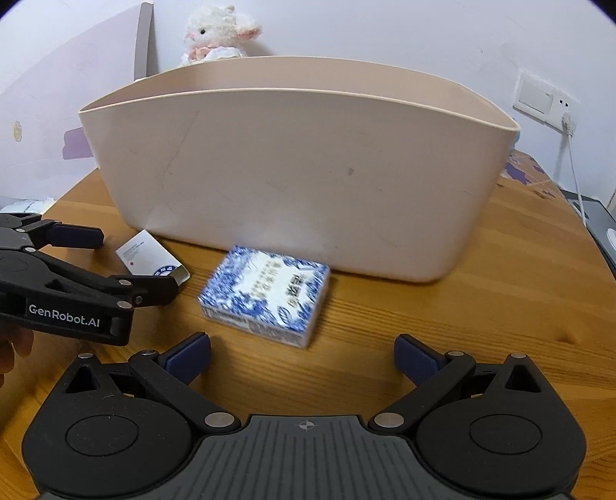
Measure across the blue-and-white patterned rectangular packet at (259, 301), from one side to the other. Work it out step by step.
Real size ≈ 4.9 cm
Opposite edges: (250, 333), (275, 253)
Apparent size = √((275 − 250)² + (333 − 253)²) = 84 px
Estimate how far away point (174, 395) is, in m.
0.065
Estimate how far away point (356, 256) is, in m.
0.166
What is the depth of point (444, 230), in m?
0.141
